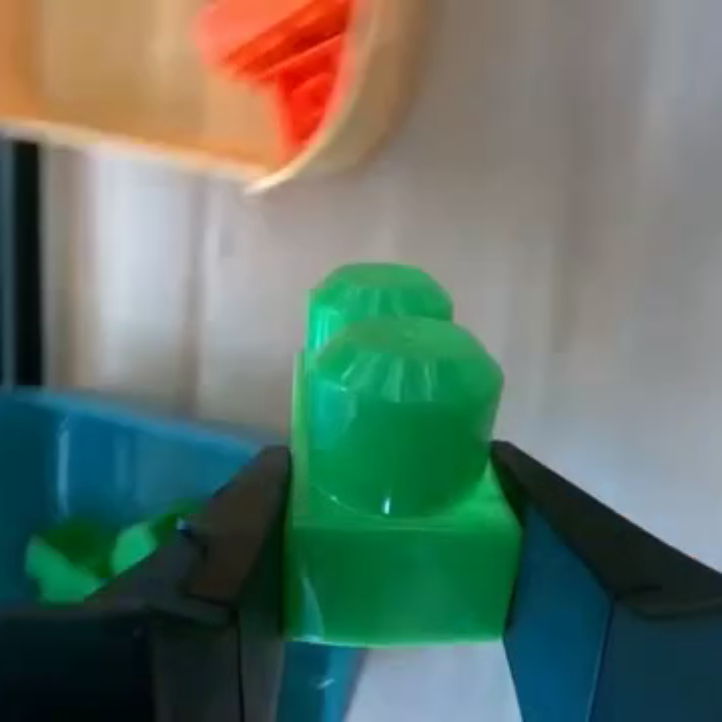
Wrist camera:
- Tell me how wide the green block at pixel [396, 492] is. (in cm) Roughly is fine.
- about 3 cm
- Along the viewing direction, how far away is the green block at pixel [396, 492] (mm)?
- about 84 mm
